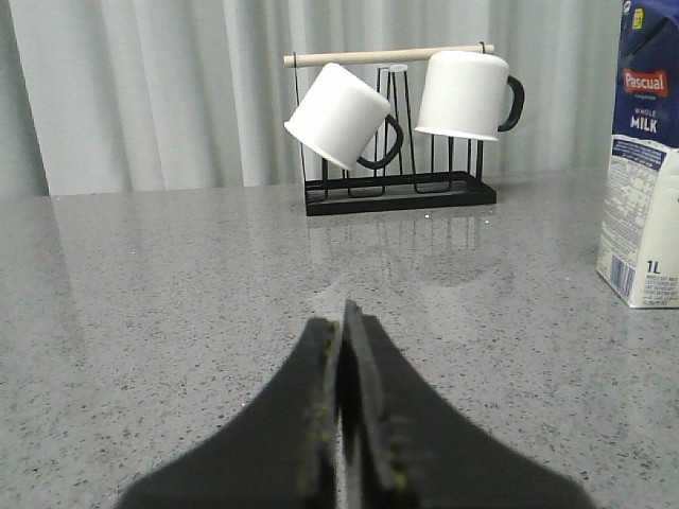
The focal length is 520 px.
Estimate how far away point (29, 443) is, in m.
0.259
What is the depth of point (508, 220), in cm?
56.6
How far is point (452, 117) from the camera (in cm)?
55.6
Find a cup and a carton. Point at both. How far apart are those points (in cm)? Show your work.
Cup: pixel (465, 82), depth ≈ 54.5 cm
Carton: pixel (638, 262), depth ≈ 35.1 cm
Offset in the image plane ≈ 18.9 cm
Depth offset = 54.5 − 35.1 = 19.4 cm
Straight-line distance = √(offset in the image plane² + depth offset²) = √(18.9² + 19.4²) = 27.1 cm
